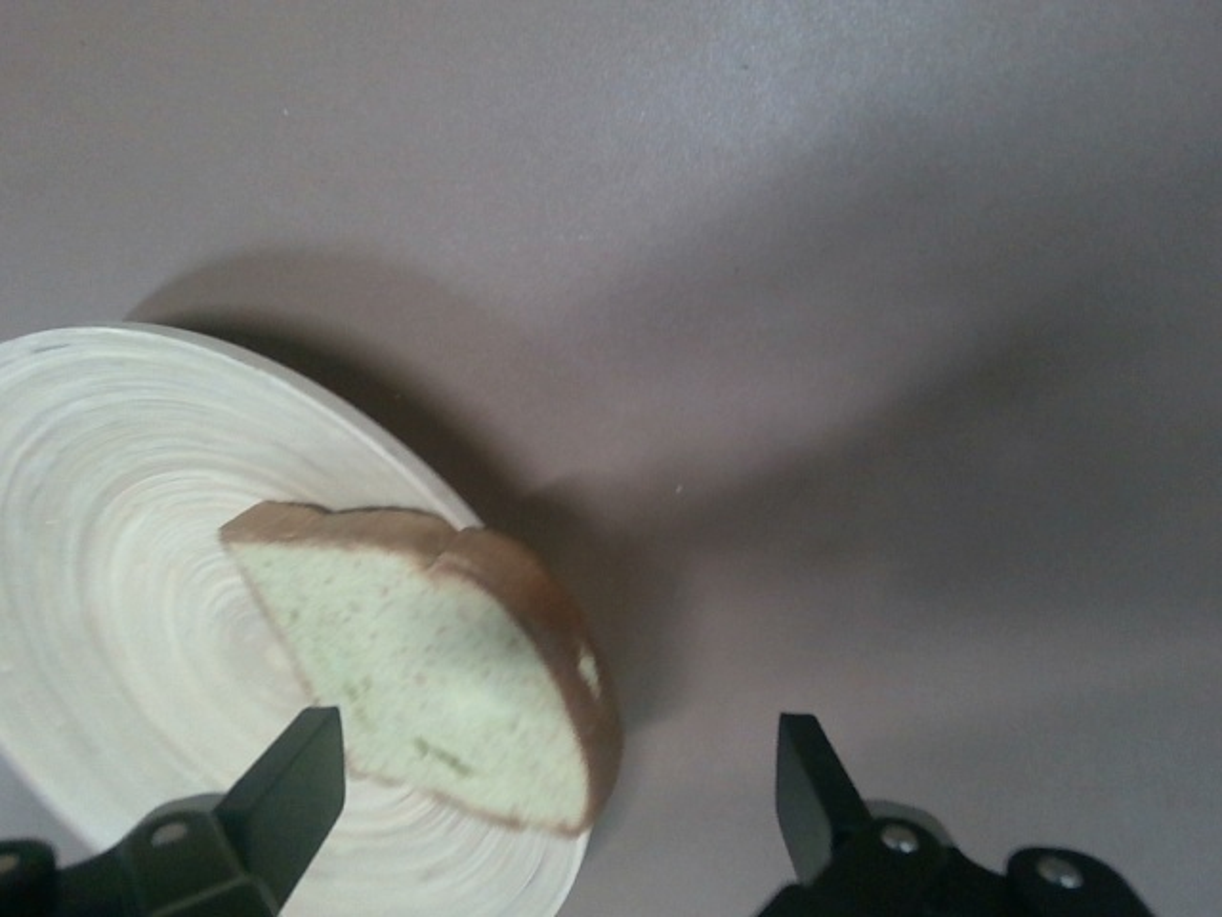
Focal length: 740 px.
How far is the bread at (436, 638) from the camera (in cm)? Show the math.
True size ≈ 11.7 cm
Opposite edges: (363, 510), (546, 830)
Size in pixels = √((546 - 363)² + (830 - 510)²) = 369 px
Distance from the camera = focal length · true size / size in pixels = 740 · 11.7 / 369 = 23.5 cm
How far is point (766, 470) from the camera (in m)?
0.226
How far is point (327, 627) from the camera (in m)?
0.253
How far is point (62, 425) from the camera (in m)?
0.269
